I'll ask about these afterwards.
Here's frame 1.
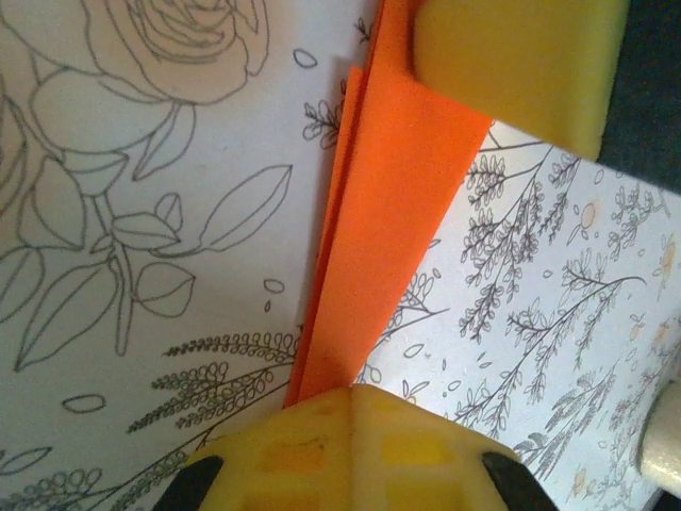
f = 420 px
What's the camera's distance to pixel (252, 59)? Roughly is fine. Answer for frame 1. 66 mm.
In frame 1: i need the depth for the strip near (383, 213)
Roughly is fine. 87 mm.
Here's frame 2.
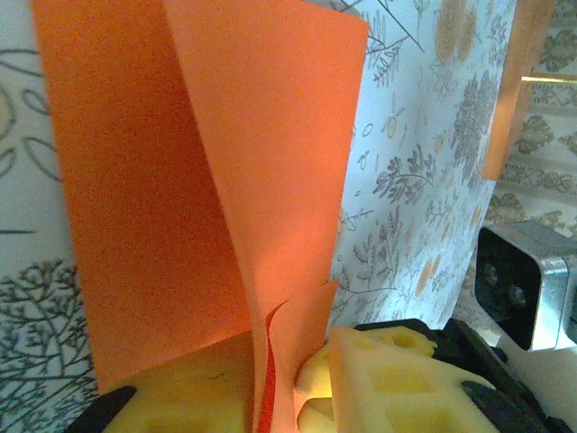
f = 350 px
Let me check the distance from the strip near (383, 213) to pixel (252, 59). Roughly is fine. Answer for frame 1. 38 mm.
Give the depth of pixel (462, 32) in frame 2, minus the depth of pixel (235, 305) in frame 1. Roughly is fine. 134 mm.
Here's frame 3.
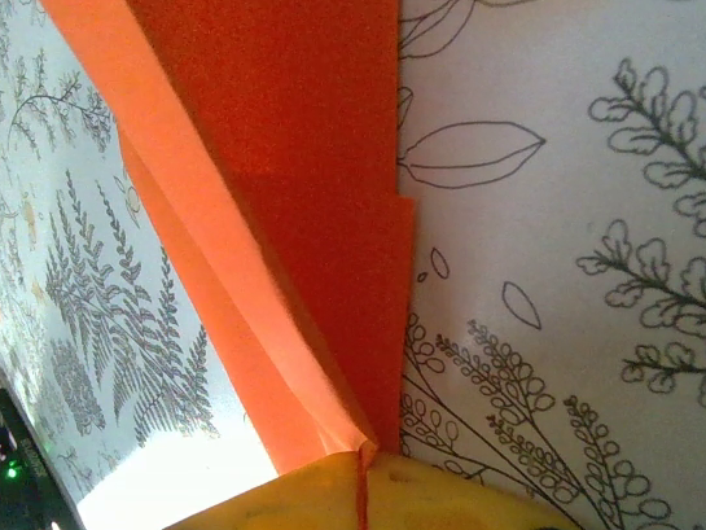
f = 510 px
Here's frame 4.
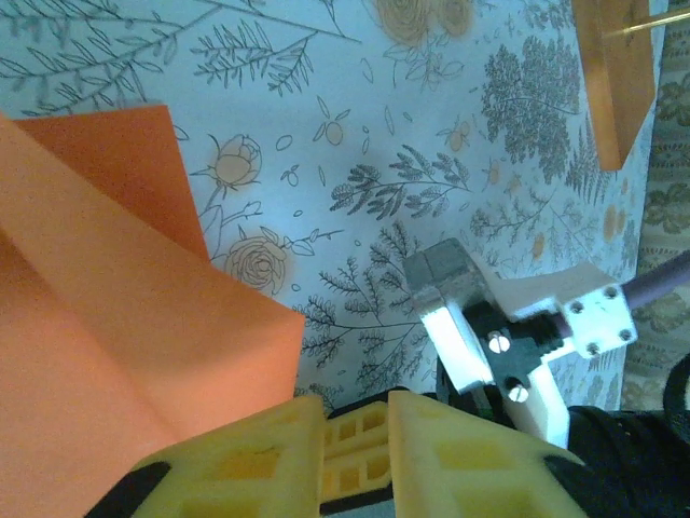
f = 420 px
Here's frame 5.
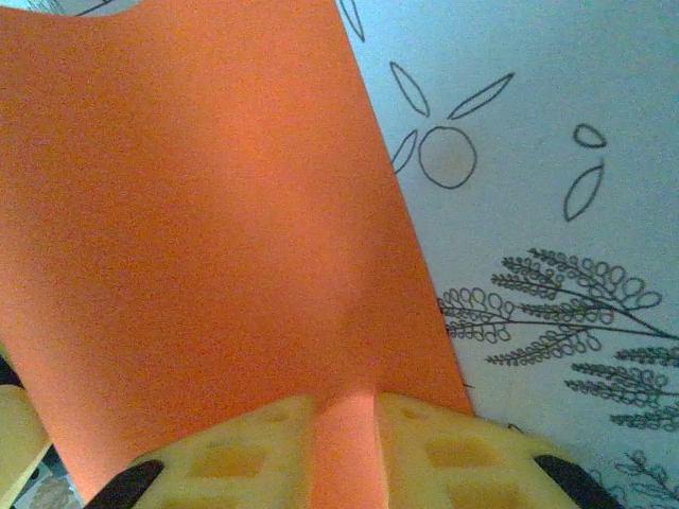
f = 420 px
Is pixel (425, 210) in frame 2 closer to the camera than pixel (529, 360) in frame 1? No.
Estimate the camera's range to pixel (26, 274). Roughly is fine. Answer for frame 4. 109 mm.
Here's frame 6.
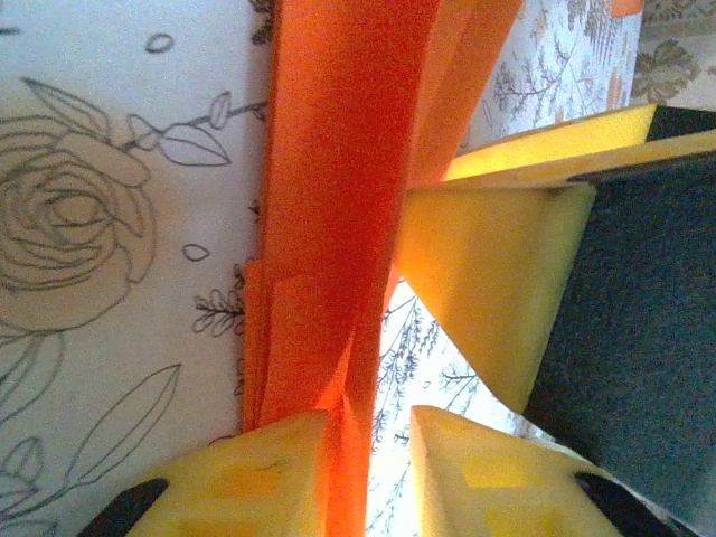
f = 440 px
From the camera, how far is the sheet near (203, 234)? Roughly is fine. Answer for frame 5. 94 mm.
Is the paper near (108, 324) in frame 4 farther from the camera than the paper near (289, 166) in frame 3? Yes.
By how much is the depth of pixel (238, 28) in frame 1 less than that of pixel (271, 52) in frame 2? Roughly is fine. 23 mm.
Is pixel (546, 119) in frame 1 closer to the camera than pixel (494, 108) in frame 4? Yes.
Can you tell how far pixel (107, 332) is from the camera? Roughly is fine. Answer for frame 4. 122 mm.
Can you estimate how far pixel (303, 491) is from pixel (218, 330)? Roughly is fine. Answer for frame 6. 30 mm.
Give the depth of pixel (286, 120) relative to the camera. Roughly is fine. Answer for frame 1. 72 mm.
